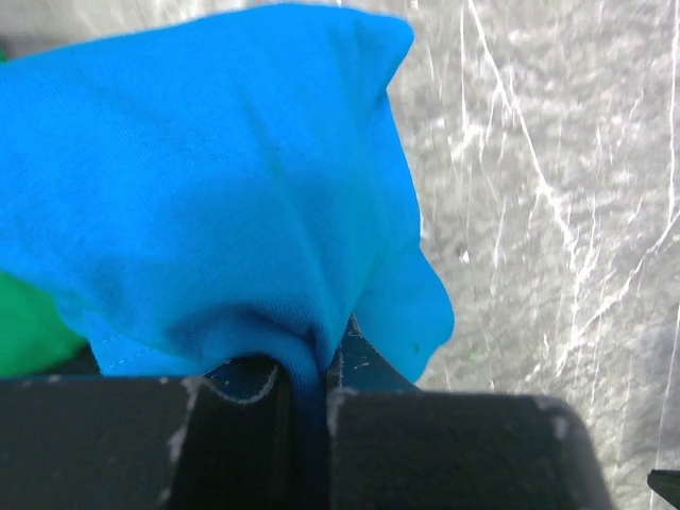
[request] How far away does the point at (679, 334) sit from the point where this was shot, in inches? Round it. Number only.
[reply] 14
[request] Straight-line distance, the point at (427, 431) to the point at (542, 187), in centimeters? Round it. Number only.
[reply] 35
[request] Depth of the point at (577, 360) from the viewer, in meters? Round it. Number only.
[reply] 0.34
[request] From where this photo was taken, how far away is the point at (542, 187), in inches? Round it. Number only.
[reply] 13
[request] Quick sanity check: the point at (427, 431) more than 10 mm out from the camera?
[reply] Yes
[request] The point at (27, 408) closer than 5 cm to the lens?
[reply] Yes
